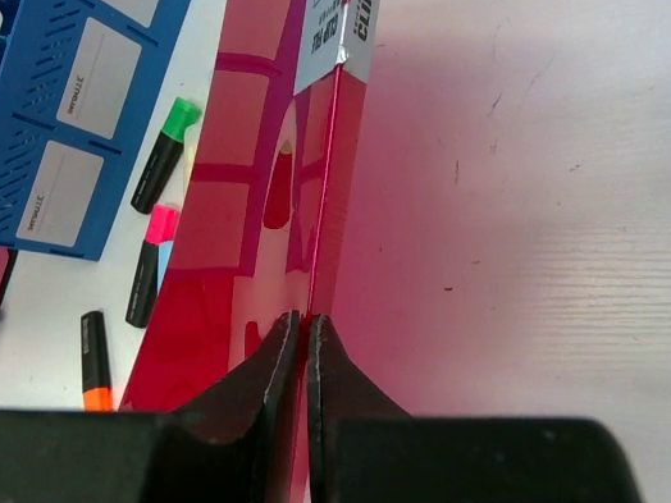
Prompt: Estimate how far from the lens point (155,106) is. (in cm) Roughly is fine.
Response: 47 cm

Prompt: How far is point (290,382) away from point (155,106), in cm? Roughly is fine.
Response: 44 cm

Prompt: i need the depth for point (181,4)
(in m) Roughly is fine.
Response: 0.46 m

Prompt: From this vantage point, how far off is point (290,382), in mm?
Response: 92 mm

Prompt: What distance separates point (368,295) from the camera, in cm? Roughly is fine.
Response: 31 cm

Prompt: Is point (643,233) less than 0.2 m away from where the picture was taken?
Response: no

